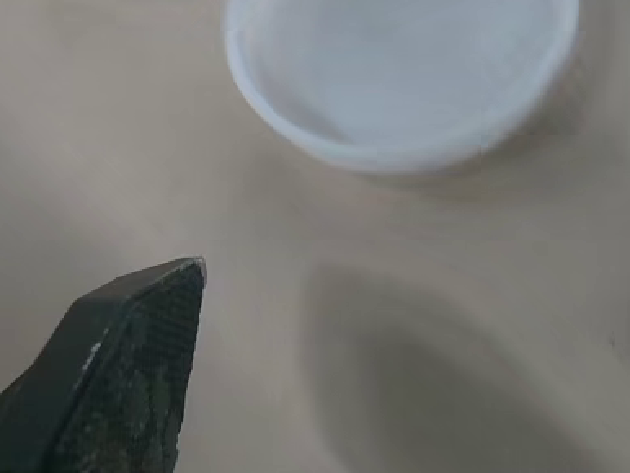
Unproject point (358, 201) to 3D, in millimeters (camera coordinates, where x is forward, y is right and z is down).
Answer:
(121, 8, -7)

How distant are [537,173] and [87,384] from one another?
0.266 feet

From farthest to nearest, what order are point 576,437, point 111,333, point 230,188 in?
1. point 230,188
2. point 576,437
3. point 111,333

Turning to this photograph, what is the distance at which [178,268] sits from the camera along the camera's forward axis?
9.4 centimetres

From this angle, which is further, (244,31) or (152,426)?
(244,31)

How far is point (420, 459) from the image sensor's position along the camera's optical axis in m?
0.102

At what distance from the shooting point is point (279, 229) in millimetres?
123

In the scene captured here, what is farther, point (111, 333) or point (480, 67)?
point (480, 67)

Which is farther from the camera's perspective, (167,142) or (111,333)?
(167,142)

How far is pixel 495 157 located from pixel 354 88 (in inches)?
1.19

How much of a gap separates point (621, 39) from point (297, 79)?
0.063m

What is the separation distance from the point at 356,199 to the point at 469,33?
38 mm

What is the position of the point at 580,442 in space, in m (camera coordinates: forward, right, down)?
(0.094, 0.040, 0.031)

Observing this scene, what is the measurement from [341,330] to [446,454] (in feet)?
0.089

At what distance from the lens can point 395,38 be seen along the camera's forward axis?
12.4 centimetres

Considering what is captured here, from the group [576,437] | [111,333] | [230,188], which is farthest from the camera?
[230,188]

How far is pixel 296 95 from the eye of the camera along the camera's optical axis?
0.128m

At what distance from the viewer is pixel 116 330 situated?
71 mm

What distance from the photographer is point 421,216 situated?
0.116 metres

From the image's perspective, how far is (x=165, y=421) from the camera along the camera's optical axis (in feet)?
0.268

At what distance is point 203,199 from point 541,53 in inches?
2.81

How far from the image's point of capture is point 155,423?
79 millimetres

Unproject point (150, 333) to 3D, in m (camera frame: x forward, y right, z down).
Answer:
(0.079, -0.019, 0.012)
